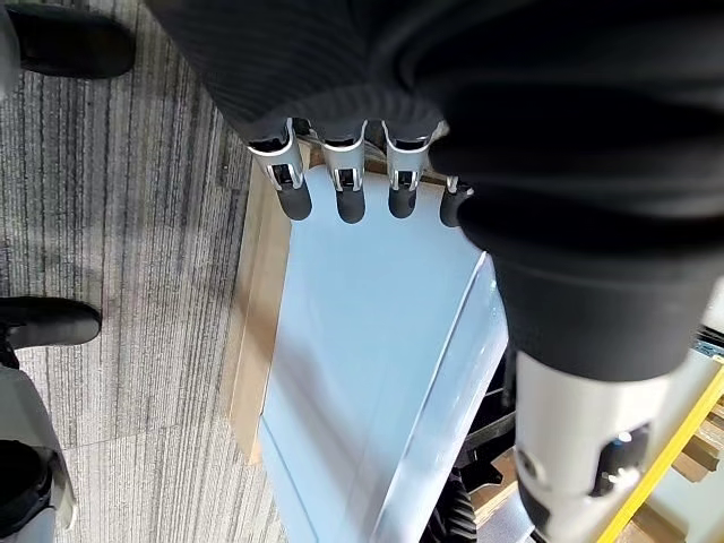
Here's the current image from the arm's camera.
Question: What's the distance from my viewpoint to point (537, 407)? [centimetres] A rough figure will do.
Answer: Roughly 7 cm

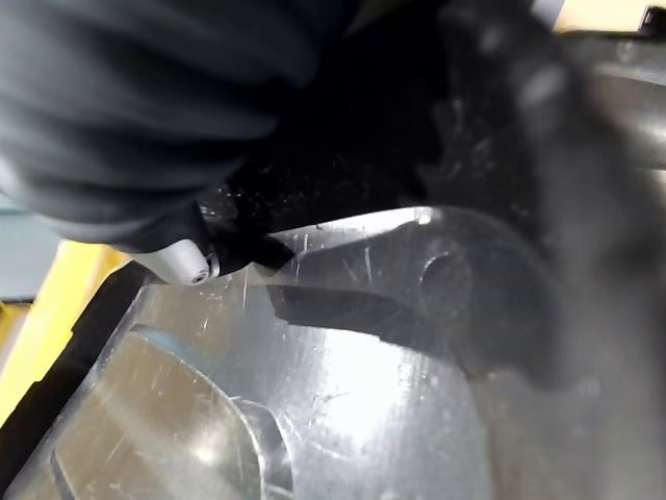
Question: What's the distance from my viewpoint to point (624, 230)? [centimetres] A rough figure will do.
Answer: Roughly 9 cm

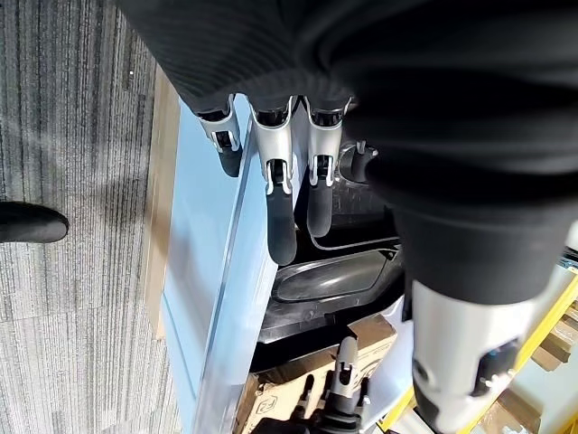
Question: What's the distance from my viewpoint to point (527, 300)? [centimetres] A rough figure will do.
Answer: Roughly 6 cm

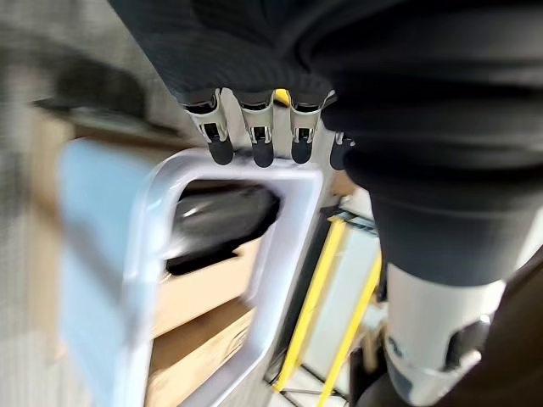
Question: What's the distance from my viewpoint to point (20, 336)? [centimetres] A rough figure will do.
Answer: Roughly 63 cm

